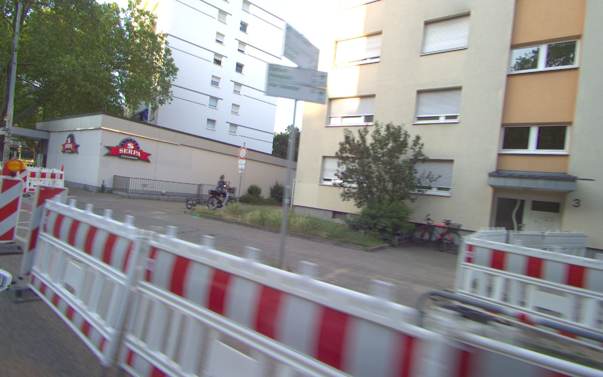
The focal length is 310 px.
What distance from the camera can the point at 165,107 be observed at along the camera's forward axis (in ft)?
123

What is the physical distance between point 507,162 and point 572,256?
11.5ft

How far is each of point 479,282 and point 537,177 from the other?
5.29 metres

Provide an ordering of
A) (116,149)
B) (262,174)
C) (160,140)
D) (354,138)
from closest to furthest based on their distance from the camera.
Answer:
(354,138), (116,149), (160,140), (262,174)

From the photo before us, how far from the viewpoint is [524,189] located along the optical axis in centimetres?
1086

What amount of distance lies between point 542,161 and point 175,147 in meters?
20.2

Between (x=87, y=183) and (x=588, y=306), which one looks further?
(x=87, y=183)

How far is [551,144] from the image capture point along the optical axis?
12.8 m

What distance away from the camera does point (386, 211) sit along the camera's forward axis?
10772mm

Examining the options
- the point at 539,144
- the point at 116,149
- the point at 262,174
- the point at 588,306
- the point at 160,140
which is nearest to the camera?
the point at 588,306

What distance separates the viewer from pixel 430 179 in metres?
12.2

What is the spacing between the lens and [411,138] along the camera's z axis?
12.8 metres

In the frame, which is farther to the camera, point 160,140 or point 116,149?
point 160,140

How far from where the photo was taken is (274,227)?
10.9 metres

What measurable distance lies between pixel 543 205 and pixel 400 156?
17.1 feet

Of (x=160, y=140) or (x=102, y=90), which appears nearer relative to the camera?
(x=160, y=140)

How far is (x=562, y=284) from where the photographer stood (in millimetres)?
3757

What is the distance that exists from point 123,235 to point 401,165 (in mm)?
8817

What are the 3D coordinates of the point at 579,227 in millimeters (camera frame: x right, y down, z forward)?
(8729, 930, 9790)

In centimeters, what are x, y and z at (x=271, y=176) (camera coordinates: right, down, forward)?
(-297, -187, 2971)

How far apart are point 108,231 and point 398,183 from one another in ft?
30.2

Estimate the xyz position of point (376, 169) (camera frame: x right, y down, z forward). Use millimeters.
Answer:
(2872, -1049, 12147)

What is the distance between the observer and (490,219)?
11148 mm
